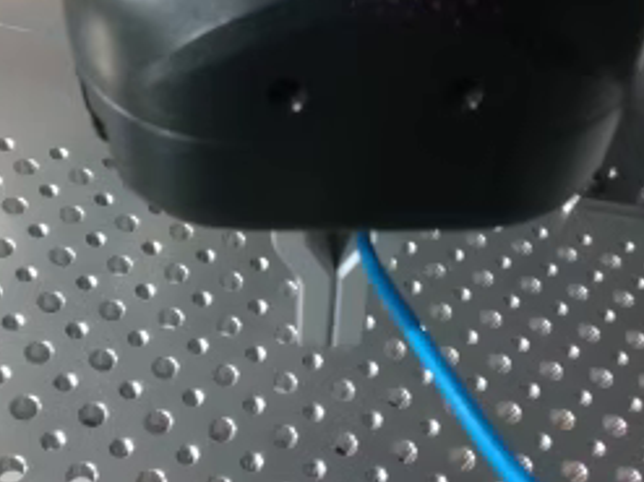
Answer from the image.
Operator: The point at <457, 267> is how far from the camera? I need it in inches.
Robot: Somewhere near 12.5 inches.
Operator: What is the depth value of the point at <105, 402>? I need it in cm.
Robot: The camera is 24.0 centimeters from the point at <105, 402>.
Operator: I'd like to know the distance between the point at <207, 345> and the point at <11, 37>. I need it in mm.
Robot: 171 millimeters or so.
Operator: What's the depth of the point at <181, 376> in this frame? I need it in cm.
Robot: Close to 25.2 centimeters.
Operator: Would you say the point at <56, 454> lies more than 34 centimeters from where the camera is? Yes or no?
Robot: No
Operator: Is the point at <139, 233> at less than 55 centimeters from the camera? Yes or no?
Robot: Yes
